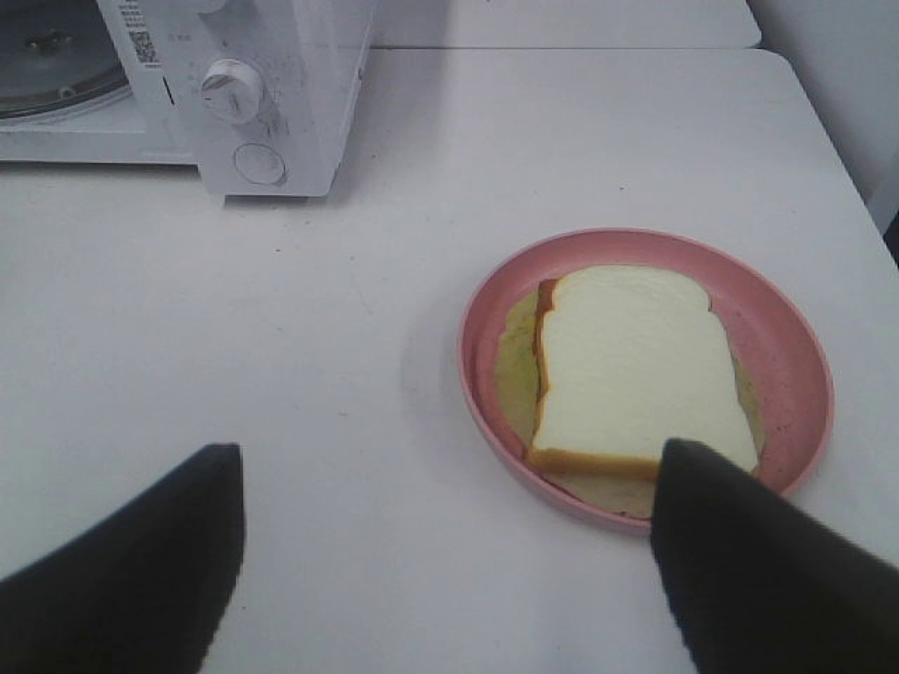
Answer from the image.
how far is the hand from the round pink plate at 781,350 at the finger tips -> 35.7 cm
Left or right: which way must the jaws travel to line up with the sandwich at 631,365? -> right
From the tips of the fingers, how far forward along the approach axis is the sandwich at 631,365? -> 23.3 cm
